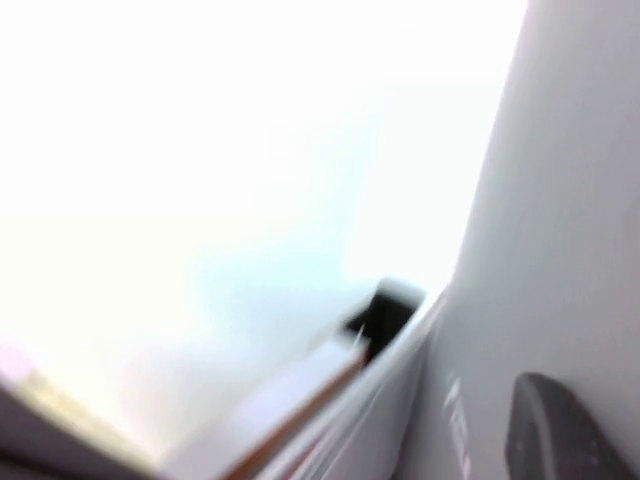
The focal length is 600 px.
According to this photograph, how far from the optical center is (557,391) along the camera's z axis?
102mm

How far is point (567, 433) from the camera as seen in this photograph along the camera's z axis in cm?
8.8

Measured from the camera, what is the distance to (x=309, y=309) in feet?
1.516

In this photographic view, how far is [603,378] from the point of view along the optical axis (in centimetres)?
9.6

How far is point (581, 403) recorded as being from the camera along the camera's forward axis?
0.100 m

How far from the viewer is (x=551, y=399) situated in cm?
9.9

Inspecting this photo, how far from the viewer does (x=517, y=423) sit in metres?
0.111

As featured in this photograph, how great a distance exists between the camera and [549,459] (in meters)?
0.082

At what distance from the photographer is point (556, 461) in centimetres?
8.1
